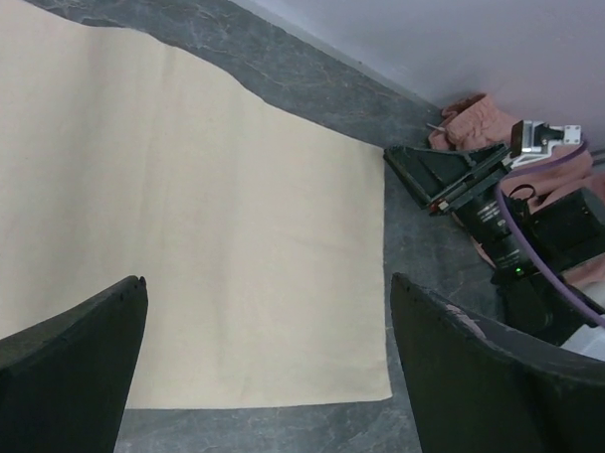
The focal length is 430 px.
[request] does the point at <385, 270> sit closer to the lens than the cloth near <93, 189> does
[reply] Nope
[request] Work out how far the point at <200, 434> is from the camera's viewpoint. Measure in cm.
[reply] ~35.7 cm
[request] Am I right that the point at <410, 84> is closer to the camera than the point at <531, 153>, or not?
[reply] Nope
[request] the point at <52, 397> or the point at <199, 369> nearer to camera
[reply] The point at <52, 397>
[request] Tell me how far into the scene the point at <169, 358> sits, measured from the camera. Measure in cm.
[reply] ~34.9 cm
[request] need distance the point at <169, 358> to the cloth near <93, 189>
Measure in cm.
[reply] ~15.2 cm
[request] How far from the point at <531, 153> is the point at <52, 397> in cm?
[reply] ~51.8 cm
